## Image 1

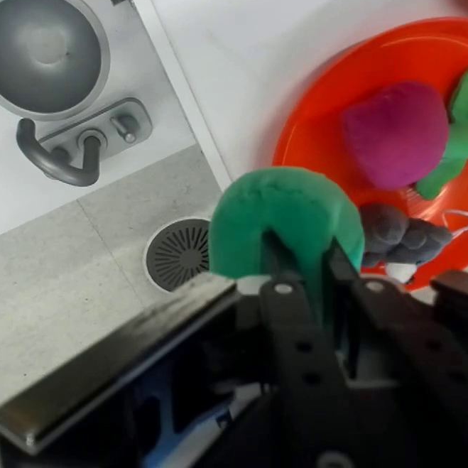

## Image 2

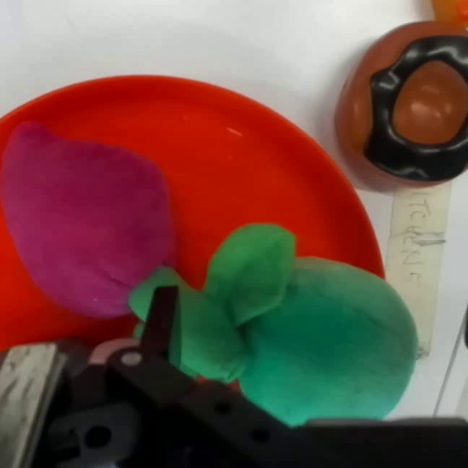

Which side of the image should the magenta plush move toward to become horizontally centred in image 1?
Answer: left
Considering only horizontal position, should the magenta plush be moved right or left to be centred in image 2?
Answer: right
